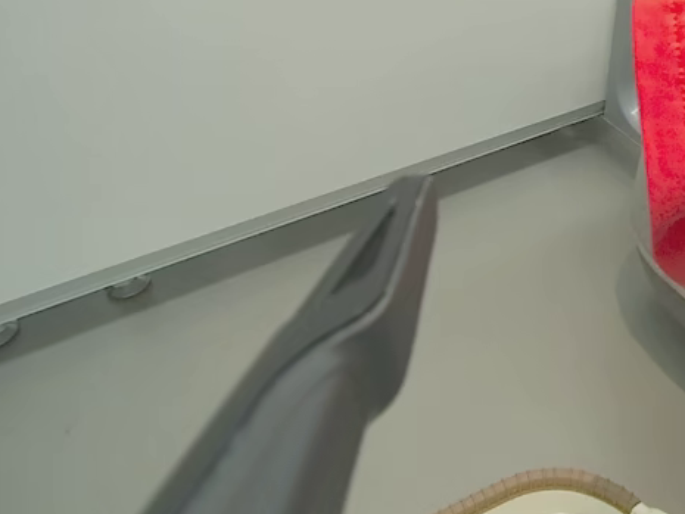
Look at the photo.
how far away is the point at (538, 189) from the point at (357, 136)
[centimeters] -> 25.1 centimeters.
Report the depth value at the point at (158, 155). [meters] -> 0.659 meters.
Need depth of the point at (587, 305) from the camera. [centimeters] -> 70.9 centimeters.
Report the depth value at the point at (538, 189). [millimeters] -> 845 millimeters.
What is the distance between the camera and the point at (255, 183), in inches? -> 28.2 inches.
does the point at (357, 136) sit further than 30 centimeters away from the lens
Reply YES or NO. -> YES.
